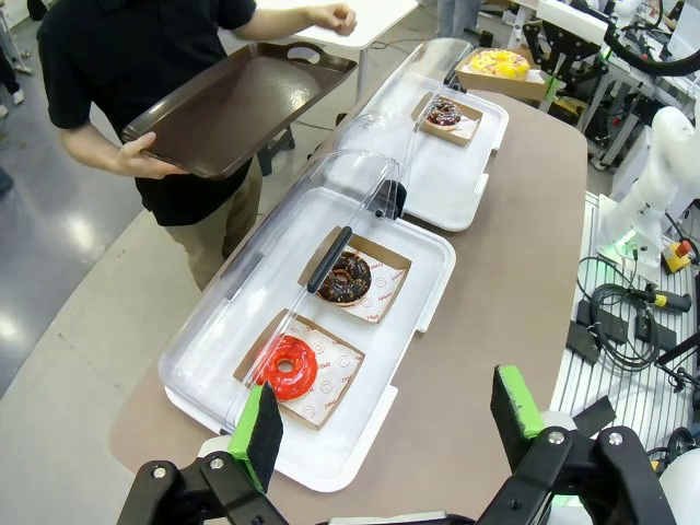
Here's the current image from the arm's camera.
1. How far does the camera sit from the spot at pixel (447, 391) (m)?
0.591
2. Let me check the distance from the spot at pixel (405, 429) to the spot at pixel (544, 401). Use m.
0.261
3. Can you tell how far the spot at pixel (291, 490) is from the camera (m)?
0.476
